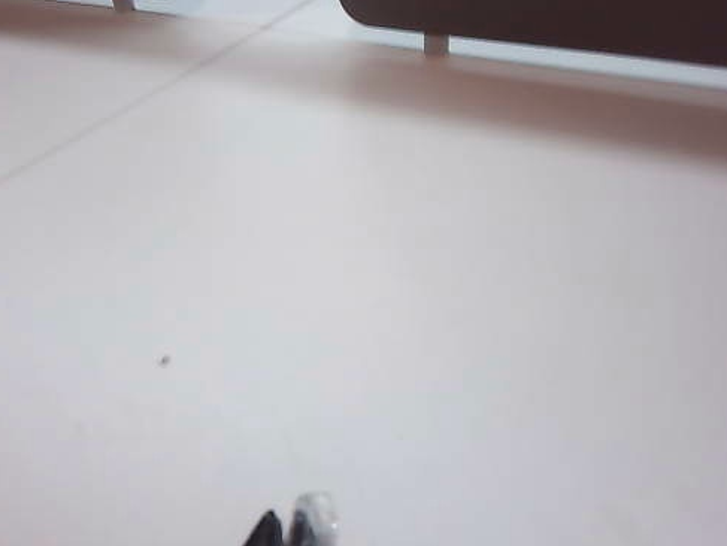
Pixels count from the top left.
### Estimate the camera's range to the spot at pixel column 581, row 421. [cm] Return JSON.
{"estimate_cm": 30.3}

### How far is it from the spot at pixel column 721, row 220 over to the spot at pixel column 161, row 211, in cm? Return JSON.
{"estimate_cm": 35.6}

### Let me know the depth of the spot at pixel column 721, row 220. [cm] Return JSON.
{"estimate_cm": 41.9}

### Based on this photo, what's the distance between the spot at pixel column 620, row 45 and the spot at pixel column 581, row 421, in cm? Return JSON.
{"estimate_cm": 38.0}

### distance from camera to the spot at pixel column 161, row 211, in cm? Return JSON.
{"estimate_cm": 45.4}

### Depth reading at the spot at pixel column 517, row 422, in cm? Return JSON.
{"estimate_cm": 30.4}

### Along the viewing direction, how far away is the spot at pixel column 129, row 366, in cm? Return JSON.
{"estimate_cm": 34.2}

